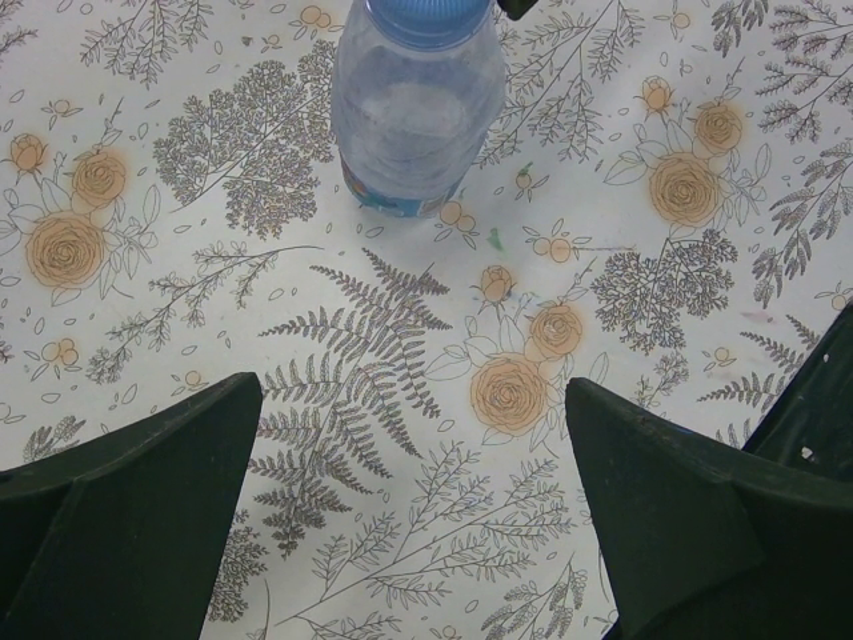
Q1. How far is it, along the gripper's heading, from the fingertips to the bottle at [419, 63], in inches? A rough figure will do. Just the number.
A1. 2

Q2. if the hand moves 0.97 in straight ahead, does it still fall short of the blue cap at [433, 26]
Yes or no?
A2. Yes.

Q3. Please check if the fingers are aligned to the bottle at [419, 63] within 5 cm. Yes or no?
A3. No.

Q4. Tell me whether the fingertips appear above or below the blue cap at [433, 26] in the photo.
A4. Below.

